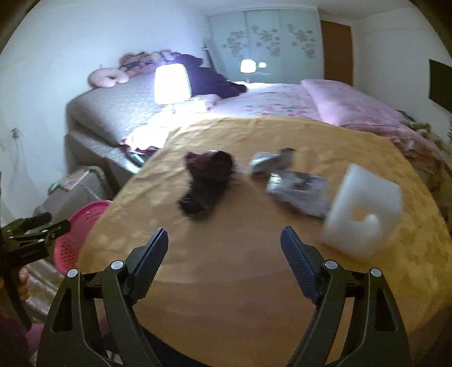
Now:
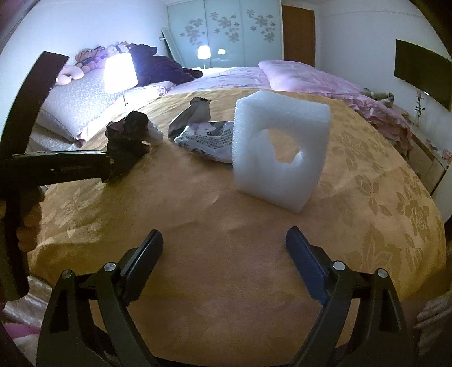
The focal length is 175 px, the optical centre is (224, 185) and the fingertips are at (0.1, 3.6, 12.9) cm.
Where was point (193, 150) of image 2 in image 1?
[285, 202]
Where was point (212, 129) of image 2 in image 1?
[299, 181]
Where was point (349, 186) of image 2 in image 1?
[395, 239]
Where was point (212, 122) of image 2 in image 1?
[298, 173]
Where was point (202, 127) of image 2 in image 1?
[289, 177]
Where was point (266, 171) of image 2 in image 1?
[350, 234]
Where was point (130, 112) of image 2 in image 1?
[215, 151]
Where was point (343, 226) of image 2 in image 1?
[387, 273]
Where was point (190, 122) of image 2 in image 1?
[274, 168]
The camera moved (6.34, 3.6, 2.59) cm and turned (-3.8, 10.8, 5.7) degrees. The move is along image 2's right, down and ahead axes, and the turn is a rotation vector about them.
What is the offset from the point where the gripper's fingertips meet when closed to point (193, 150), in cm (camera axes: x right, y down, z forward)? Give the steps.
Same point in image 1: (285, 202)
Lens distortion: small
Without the rotation = (285, 202) rotated by (3.8, -10.8, -5.7) degrees = (251, 186)
Parallax in x = 251 - 193 = 58 px
Pixels from centre = 251 - 224 = 27 px
Depth = (focal length × move right - pixels from centre × move ahead) / parallax = (175 × 6.34 - 27 × 2.59) / 58 = (1109.5 - 69.93) / 58 = 1039.57 / 58 = 17.9 cm
Right of the camera ≈ -3.3 cm
Down from the camera ≈ -3.8 cm
From the fingertips = (right, down, depth) - fingertips = (-3.3, -3.8, 17.9) - (0.1, 3.6, 12.9) = (-3.4, -7.4, 5.0) cm
Is that point where the fingertips would close? no
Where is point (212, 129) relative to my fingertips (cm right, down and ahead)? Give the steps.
Same point in image 1: (299, 181)
Lens distortion: too large to triangulate
Depth ≈ 18.5 cm
Right of the camera ≈ -1.3 cm
Down from the camera ≈ -6.3 cm
From the fingertips = (right, down, depth) - fingertips = (-1.3, -6.3, 18.5) - (0.1, 3.6, 12.9) = (-1.4, -9.9, 5.6) cm
Is that point where the fingertips would close? no
